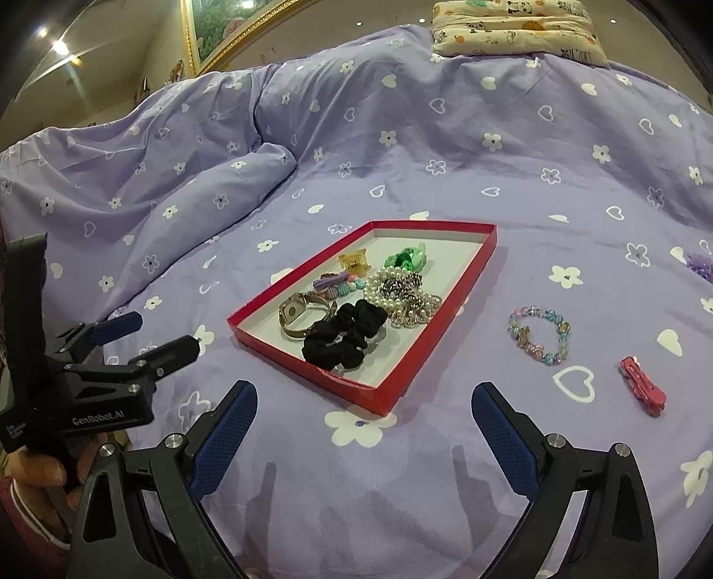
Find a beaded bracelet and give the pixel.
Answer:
[539,334]

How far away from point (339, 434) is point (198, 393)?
0.134m

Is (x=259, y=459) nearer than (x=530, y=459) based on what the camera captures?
No

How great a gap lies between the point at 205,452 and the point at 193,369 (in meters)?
0.228

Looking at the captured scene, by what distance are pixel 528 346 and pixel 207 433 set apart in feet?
0.708

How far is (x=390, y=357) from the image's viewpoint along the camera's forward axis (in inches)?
8.34

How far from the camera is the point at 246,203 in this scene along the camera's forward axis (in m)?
0.671

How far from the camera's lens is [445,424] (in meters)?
0.149

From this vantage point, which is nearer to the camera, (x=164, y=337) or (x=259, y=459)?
(x=259, y=459)

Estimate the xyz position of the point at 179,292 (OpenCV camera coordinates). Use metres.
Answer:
(-0.337, -0.024, 0.425)

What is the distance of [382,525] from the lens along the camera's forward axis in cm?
10.0

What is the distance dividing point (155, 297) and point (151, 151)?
1.682 feet

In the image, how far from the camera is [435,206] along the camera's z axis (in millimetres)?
463

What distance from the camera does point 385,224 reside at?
0.430m

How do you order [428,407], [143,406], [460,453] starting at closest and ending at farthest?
[143,406] → [460,453] → [428,407]

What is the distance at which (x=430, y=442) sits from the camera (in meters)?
0.138

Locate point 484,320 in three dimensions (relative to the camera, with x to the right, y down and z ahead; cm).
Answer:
(10.7, 1.3, 22.5)

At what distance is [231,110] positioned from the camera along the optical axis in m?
0.709

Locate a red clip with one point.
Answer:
[642,385]
